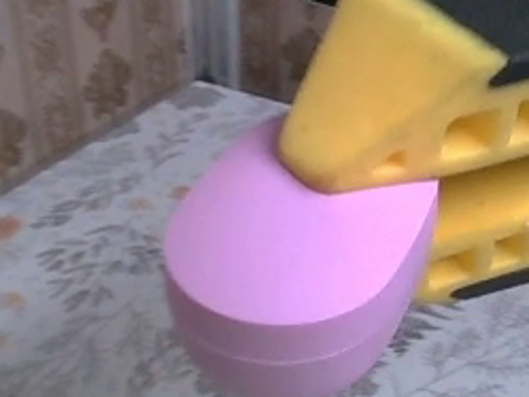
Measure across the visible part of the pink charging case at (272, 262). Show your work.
True size ≈ 4.0 cm
Endpoints: (170, 219), (401, 316)
Size in pixels = √((401 − 170)² + (316 − 219)²) = 251 px
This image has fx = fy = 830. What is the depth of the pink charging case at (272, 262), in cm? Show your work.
Distance from the camera = focal length × true size / size in pixels = 830 × 4.0 / 251 = 13.2 cm
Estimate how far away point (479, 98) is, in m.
0.13
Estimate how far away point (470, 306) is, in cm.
55.4
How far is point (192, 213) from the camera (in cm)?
13.4
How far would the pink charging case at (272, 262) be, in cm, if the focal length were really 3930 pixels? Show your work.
Distance from the camera = focal length × true size / size in pixels = 3930 × 4.0 / 251 = 62.6 cm
